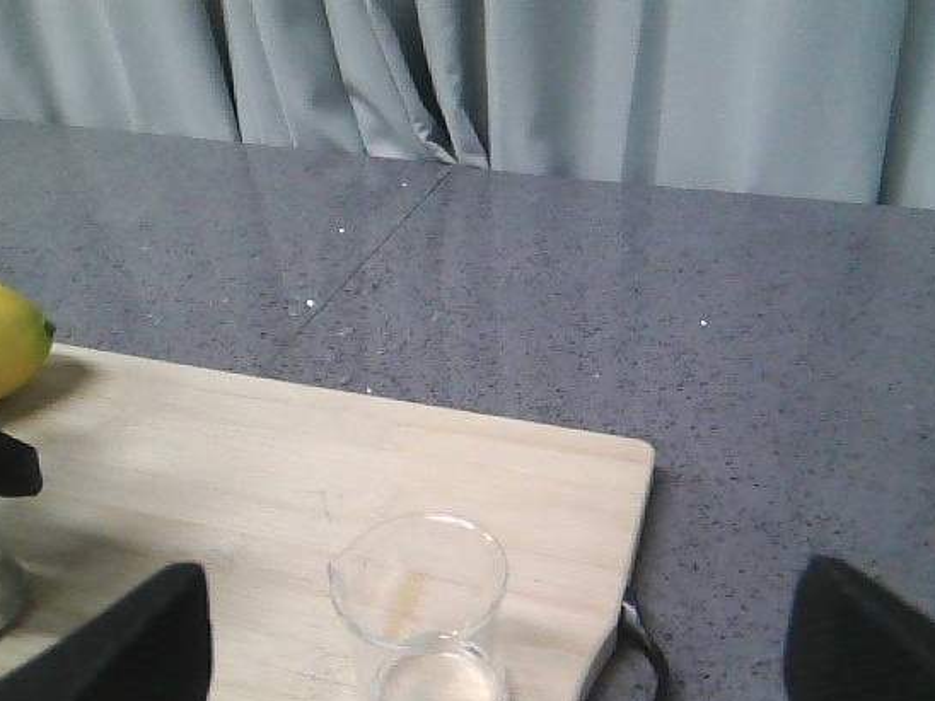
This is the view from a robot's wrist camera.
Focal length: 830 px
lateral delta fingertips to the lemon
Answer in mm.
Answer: Estimate: 219mm left.
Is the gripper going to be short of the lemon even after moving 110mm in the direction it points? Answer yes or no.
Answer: yes
